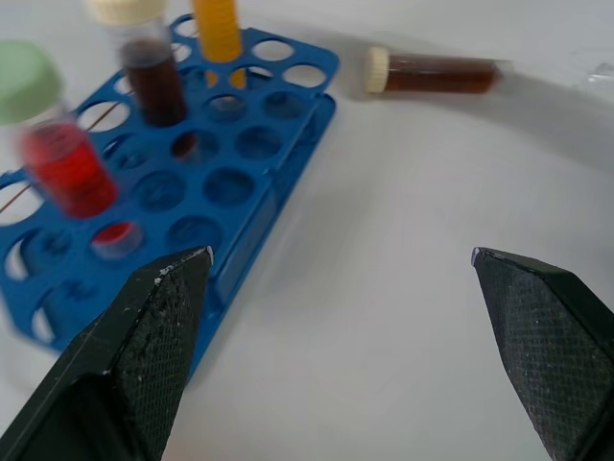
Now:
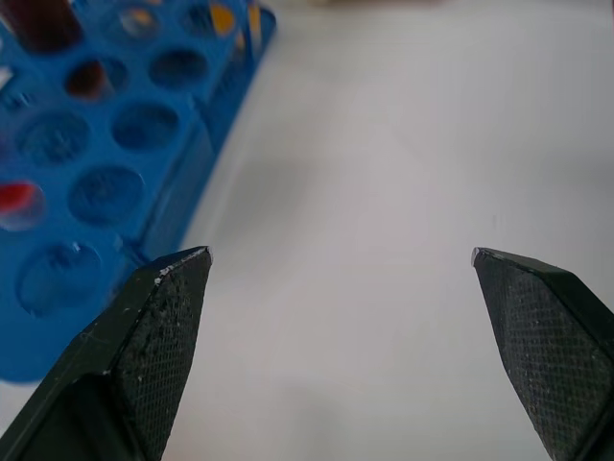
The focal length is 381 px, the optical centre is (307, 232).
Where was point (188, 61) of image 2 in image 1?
[266, 139]
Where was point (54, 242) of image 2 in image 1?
hidden
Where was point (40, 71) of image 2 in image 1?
[154, 138]
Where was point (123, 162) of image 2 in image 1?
[209, 214]
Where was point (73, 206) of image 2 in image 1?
[166, 245]
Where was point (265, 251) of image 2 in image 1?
[311, 300]
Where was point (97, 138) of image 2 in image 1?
[191, 193]
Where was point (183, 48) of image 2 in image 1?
[264, 128]
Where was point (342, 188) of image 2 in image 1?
[383, 253]
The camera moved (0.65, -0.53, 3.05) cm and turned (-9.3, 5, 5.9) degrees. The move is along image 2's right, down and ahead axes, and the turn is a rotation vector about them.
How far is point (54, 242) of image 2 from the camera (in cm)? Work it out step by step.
Match in image 1: hidden, so can't triangulate
Estimated depth ≈ 13.7 cm
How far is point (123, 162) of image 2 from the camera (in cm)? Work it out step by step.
Match in image 1: (209, 214)
Lens distortion: small
Corrected for the turn = (209, 214) rotated by (9.3, -5, -5.9) degrees = (166, 162)
Shift in x = 166 - 123 = 43 px
Pixels from centre = 166 - 307 = -141 px
Depth = (focal length · move right - pixels from centre · move ahead) / shift = (381 · 0.65 - (-141) · 3.05) / 43 = (247.65 - (-430.05)) / 43 = 677.7 / 43 = 15.8 cm
